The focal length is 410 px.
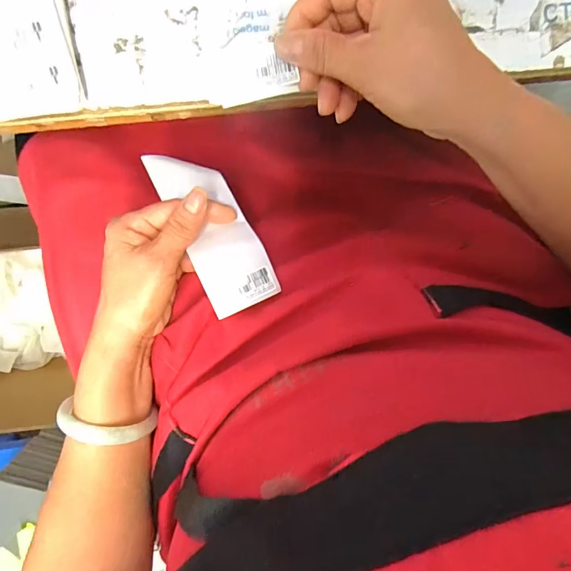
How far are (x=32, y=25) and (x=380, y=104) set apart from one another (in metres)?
0.21

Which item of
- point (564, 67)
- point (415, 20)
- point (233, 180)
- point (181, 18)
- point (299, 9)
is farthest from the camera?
point (233, 180)

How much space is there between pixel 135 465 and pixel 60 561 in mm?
72

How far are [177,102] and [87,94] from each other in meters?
0.06

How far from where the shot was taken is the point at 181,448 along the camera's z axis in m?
0.29

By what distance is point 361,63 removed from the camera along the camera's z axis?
0.23 meters

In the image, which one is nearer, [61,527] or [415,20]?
[415,20]

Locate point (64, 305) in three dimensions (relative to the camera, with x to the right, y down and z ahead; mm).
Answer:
(-200, 18, 368)

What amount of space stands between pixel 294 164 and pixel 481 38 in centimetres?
18.8

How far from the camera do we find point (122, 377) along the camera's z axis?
0.949ft

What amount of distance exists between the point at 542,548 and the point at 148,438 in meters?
0.27

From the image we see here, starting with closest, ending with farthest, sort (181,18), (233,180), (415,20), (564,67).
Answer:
(415,20) → (181,18) → (564,67) → (233,180)

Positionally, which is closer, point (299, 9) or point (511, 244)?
point (299, 9)

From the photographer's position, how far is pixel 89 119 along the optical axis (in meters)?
0.29

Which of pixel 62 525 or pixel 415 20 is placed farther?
pixel 62 525

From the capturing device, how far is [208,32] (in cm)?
28.1

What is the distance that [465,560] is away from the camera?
13.7cm

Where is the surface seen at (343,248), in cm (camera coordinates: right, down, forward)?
(4.6, -2.9, 32.3)

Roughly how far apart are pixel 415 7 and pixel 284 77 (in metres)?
0.08

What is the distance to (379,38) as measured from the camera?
0.22m

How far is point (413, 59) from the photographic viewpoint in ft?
0.71

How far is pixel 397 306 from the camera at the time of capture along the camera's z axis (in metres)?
0.27

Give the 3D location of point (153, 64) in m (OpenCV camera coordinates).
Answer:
(-0.091, -0.152, 0.281)
